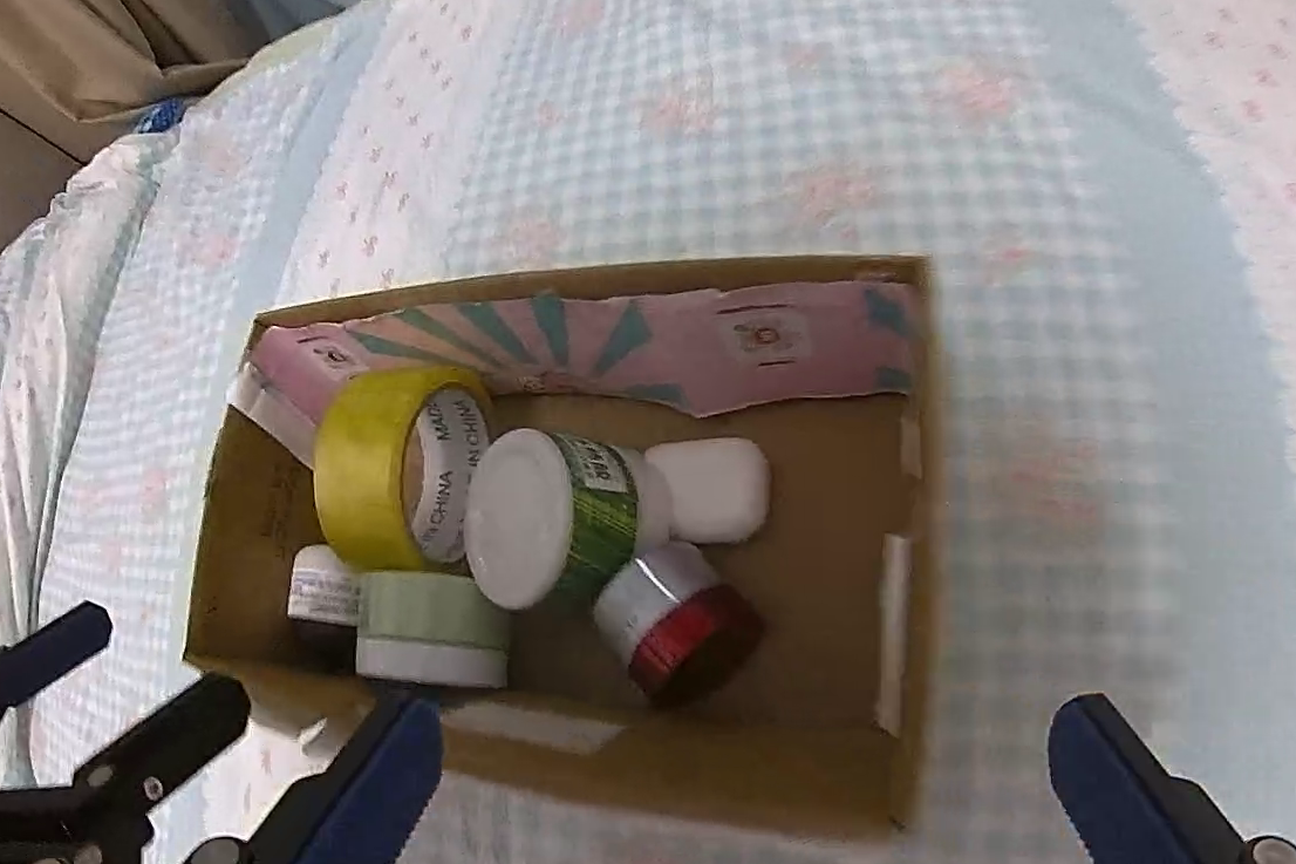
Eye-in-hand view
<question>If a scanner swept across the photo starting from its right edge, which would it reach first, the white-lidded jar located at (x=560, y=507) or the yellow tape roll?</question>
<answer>the white-lidded jar</answer>
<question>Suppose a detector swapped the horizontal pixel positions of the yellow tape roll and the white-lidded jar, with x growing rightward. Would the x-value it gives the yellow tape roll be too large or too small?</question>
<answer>too large</answer>
